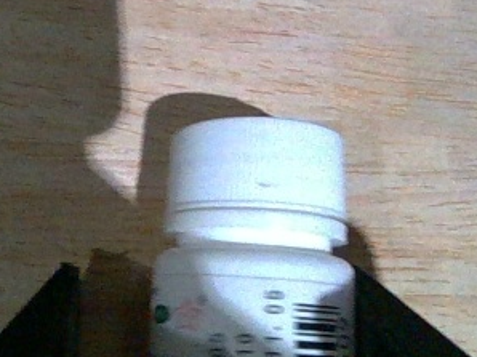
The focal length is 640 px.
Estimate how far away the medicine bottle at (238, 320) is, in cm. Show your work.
Real size: about 2.9 cm
Edge pixels: (151, 320), (354, 320)
Apparent size = 354 - 151 = 203 px
Distance from the camera = focal length * real size / apparent size = 640 * 2.9 / 203 = 9.1 cm
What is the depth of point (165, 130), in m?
0.116
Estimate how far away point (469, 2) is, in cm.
13.7
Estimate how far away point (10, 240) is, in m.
0.107
